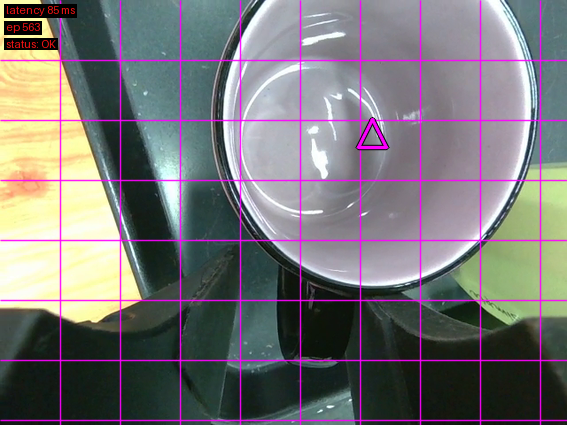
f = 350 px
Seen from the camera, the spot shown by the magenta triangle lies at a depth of 5.5 inches.
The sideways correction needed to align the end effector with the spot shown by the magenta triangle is 1.3 inches right.
